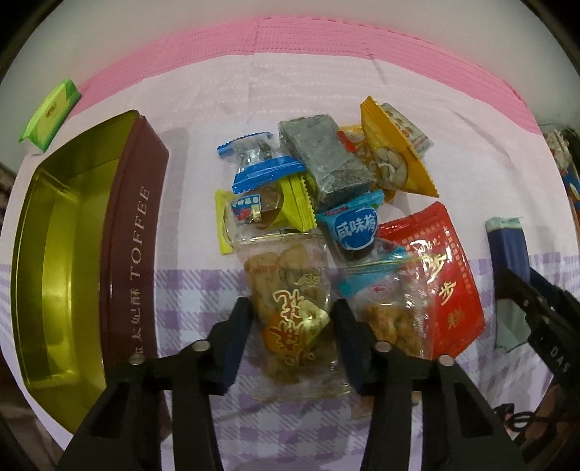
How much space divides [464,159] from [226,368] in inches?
9.31

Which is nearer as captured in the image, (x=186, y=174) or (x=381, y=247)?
(x=381, y=247)

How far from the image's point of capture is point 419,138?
128 mm

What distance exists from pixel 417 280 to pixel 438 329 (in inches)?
1.48

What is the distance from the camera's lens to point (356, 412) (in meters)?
0.103

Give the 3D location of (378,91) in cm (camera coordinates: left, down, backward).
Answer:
(-8.4, -14.9, -16.6)

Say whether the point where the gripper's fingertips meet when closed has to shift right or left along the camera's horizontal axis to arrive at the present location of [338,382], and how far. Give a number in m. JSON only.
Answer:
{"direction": "right", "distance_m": 0.025}

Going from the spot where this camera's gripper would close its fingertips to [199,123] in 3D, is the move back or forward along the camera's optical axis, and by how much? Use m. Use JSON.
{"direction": "forward", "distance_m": 0.025}

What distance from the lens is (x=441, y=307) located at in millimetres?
109

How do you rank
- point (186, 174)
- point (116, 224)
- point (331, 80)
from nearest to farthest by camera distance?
point (116, 224) → point (186, 174) → point (331, 80)

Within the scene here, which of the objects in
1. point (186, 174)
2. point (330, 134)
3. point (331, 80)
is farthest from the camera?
point (331, 80)

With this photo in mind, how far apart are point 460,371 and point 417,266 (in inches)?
2.60

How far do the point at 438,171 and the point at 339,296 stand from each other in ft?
0.434

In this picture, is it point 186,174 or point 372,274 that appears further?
point 186,174

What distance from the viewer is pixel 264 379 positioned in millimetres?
106

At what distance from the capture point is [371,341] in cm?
7.9

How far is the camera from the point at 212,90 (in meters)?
0.166

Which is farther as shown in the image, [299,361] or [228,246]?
[228,246]

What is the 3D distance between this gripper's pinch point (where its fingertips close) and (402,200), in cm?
10.1

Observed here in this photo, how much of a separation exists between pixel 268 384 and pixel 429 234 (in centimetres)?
13.0

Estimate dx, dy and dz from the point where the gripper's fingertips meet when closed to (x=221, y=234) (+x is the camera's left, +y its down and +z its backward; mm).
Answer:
(42, -42, 0)

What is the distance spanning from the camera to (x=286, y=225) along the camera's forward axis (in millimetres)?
119

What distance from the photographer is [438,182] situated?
0.466 feet

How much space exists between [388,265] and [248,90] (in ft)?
0.607

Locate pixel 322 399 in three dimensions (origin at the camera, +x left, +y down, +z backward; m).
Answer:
(-0.018, 0.091, -0.108)

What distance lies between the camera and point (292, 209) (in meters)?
0.116

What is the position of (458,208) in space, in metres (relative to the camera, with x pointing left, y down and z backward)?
(-0.131, -0.029, -0.137)
